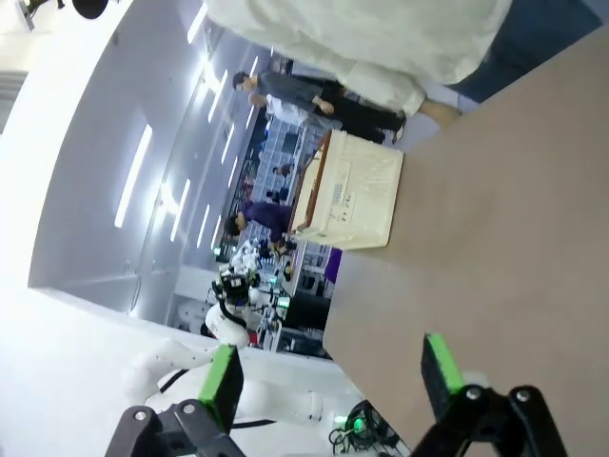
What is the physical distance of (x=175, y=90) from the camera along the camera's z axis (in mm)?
3187

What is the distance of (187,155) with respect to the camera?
413.6cm

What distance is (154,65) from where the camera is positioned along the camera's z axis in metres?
2.562

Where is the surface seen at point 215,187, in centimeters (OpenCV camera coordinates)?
(-147.9, -82.5, 546.5)

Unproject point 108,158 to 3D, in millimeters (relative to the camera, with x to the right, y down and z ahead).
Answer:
(-1542, -618, 2339)

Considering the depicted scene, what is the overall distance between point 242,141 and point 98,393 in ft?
16.211

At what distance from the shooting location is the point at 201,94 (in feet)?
12.944

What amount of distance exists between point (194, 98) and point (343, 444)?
3982 millimetres

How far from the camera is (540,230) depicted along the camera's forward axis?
1.124 feet

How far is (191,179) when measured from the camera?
4.537 meters

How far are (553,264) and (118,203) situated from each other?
119.92 inches

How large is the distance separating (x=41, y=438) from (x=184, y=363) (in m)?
1.712

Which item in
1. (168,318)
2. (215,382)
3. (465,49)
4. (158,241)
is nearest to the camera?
(215,382)

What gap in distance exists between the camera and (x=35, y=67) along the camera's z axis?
1.624m

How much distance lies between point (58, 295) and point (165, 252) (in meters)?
2.512

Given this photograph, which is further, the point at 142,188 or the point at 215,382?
the point at 142,188

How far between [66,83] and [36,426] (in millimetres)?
2214

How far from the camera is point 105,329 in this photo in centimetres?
158.8

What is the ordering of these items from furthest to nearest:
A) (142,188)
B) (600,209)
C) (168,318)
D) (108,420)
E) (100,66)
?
(168,318) → (142,188) → (100,66) → (108,420) → (600,209)

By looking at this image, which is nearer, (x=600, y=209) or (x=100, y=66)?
(x=600, y=209)

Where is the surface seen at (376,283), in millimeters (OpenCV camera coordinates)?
(173, 112, 822)

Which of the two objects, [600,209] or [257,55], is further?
[257,55]

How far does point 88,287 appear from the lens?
7.951 feet
